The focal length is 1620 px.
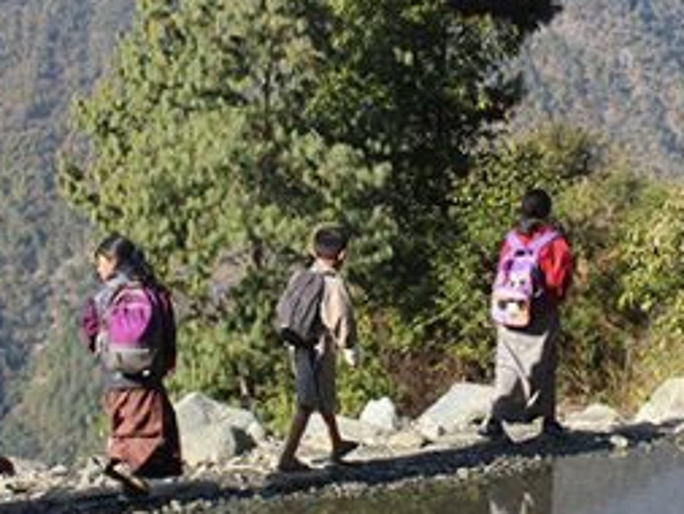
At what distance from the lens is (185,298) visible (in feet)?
71.0

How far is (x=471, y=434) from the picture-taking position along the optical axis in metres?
12.6

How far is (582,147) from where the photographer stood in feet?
114

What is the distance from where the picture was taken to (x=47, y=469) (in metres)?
11.5

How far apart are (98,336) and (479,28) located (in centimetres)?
1532

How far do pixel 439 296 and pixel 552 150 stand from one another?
29.6 feet

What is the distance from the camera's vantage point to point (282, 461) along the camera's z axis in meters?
10.8

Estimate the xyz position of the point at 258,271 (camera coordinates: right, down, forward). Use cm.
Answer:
(-106, 19, 2072)

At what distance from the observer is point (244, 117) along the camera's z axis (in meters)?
20.1

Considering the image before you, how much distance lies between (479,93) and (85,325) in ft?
48.6

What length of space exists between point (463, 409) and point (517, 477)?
2.70 metres

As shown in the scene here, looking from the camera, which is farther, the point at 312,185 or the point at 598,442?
the point at 312,185

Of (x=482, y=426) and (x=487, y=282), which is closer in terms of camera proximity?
(x=482, y=426)

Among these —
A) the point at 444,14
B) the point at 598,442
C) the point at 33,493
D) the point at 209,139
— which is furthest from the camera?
the point at 444,14

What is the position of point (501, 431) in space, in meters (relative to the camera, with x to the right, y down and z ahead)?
(1.20, 1.31, 12.12)

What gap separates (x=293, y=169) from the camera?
67.4 ft

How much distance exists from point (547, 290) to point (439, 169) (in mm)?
12529

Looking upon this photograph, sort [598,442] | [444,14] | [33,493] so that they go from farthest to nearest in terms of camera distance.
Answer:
[444,14], [598,442], [33,493]

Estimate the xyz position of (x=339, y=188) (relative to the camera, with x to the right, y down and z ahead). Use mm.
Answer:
(-29, -861, 20348)

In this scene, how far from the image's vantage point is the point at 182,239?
68.8ft

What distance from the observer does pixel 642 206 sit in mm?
21633

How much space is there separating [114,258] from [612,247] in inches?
479

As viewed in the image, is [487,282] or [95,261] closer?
[95,261]
